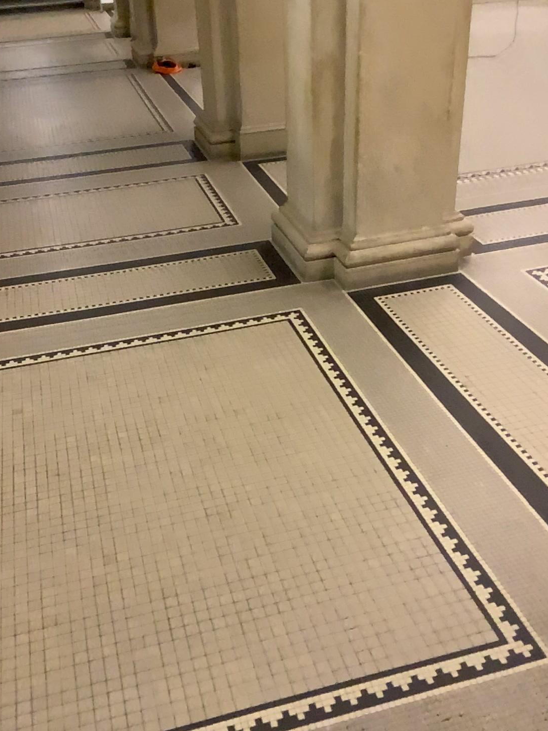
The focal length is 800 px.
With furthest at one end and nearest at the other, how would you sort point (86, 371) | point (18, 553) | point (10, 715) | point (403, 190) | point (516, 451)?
point (403, 190) > point (86, 371) > point (516, 451) > point (18, 553) > point (10, 715)

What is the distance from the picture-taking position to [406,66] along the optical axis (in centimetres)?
418

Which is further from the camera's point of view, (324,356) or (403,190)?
(403,190)

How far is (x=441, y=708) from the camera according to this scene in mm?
2310

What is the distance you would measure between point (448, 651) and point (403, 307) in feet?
7.61

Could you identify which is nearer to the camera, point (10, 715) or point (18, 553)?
point (10, 715)

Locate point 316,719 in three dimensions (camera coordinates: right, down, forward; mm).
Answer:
(121, 1009, 2298)

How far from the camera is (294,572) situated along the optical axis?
2.80 m

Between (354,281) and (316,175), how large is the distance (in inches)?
25.6

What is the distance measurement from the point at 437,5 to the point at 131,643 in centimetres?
337

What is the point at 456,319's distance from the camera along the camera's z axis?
14.2ft

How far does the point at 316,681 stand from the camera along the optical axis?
2.41m

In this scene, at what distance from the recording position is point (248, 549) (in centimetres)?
290

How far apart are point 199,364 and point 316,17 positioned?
1.91m

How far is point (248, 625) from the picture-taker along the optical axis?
261cm

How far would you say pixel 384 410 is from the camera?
11.9 ft

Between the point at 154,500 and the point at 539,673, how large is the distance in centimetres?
151

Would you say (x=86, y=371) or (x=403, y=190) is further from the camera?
(x=403, y=190)

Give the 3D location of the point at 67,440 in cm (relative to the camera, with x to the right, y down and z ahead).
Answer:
(-91, 33, 351)

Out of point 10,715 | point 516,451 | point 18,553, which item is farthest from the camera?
point 516,451

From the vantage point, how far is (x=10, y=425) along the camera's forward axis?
3.64m

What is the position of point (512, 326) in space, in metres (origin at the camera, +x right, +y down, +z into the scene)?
(1.26, -0.20, 4.22)

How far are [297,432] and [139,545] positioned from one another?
2.98 feet
